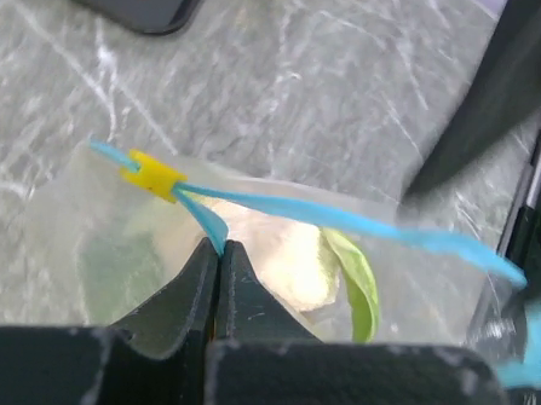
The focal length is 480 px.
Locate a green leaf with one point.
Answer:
[355, 283]

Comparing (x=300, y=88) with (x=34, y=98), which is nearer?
(x=34, y=98)

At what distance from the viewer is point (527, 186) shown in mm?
555

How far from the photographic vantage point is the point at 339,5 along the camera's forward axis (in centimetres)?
52.8

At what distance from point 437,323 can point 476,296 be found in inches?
2.27

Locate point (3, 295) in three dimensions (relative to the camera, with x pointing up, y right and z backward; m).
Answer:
(-0.069, -0.197, -0.338)

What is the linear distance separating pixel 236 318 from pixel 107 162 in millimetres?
336

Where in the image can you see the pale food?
[282,258]

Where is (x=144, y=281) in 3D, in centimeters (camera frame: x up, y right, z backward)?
(-6.2, -10.0, -37.0)

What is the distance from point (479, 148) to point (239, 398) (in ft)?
0.447

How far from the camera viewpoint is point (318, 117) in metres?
0.479

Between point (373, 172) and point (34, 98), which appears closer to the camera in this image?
point (34, 98)

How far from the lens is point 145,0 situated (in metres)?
0.439

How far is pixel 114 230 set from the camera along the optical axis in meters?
0.373

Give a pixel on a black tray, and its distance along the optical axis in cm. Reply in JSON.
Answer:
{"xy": [143, 0], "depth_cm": 43.7}

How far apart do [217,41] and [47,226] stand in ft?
0.774

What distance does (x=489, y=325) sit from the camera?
489 mm

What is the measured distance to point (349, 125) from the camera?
0.490 m

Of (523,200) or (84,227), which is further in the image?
(523,200)

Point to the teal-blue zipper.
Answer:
(343, 221)

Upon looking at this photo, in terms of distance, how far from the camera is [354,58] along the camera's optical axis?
51.5 cm
